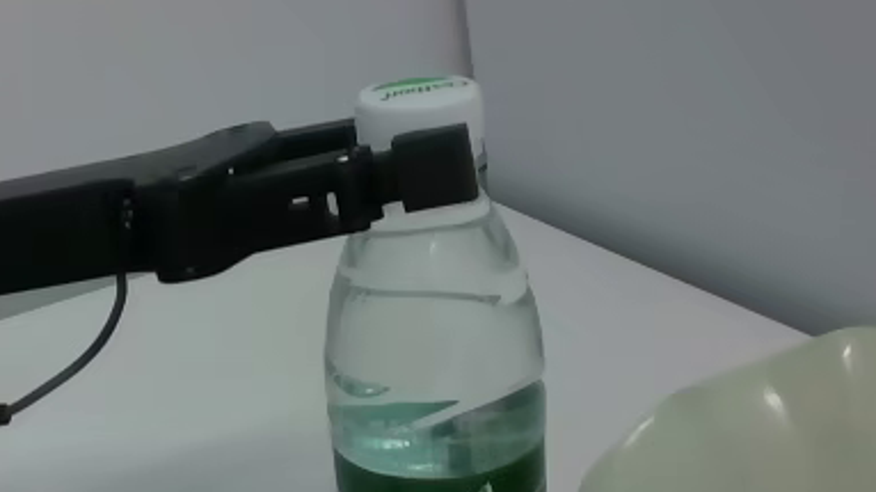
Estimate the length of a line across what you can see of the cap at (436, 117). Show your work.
Physical size ~ 3.2 cm
Edge pixels: (355, 117), (483, 117)
Size in pixels = 483 - 355 = 128 px
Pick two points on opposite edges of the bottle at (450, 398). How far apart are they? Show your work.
Physical size ~ 5.9 cm
Edge pixels: (328, 401), (543, 397)
Size in pixels = sqrt((543 - 328)**2 + (401 - 397)**2) = 215 px
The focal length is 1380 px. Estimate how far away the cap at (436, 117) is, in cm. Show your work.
Distance from the camera = focal length * physical size / size in pixels = 1380 * 3.2 / 128 = 34.5 cm
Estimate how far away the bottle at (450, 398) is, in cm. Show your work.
Distance from the camera = focal length * physical size / size in pixels = 1380 * 5.9 / 215 = 37.9 cm
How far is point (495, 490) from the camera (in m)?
0.370
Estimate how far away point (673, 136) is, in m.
0.677
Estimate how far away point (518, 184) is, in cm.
83.6
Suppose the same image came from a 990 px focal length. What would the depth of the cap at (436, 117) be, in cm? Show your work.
Distance from the camera = focal length * physical size / size in pixels = 990 * 3.2 / 128 = 24.8 cm
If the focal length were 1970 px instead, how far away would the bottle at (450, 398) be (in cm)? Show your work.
Distance from the camera = focal length * physical size / size in pixels = 1970 * 5.9 / 215 = 54.1 cm
